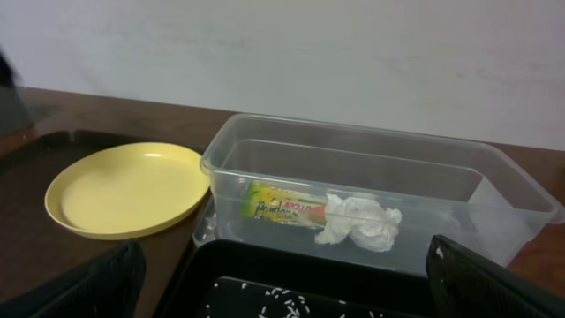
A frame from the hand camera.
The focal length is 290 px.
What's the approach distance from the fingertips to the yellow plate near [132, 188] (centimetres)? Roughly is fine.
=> 24
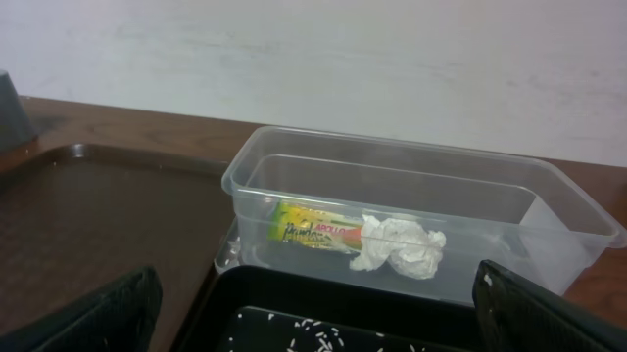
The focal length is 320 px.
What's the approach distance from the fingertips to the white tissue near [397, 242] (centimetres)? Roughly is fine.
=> 14
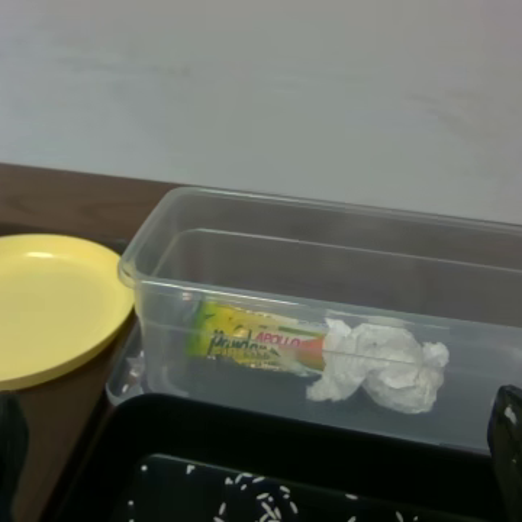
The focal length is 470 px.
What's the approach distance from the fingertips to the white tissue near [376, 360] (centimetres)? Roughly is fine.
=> 14
